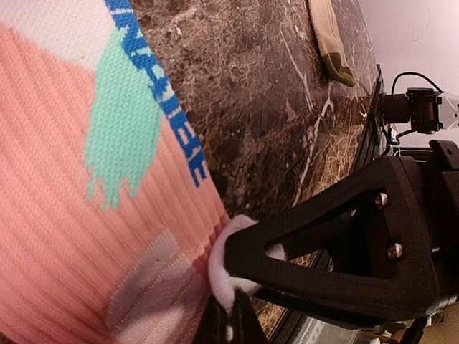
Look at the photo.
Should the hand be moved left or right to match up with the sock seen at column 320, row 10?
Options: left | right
right
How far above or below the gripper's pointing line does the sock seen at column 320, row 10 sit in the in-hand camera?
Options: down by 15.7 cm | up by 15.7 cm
up by 15.7 cm
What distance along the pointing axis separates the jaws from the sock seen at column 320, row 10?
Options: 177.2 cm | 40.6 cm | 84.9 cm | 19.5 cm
19.5 cm
